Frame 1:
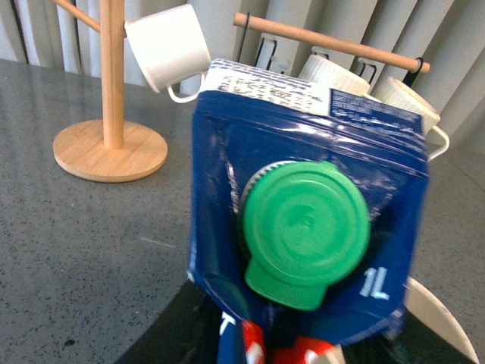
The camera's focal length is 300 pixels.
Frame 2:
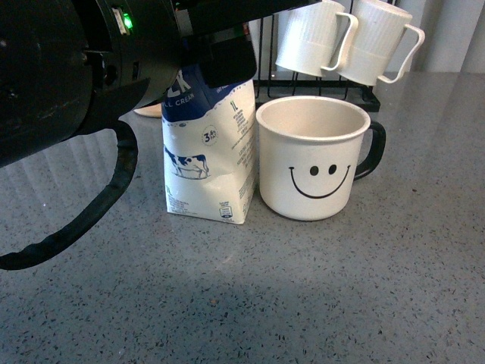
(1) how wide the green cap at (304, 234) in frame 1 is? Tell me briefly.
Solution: Around 29 millimetres, I'd say.
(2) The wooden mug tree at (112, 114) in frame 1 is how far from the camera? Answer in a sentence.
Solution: The wooden mug tree at (112, 114) in frame 1 sits about 334 millimetres away.
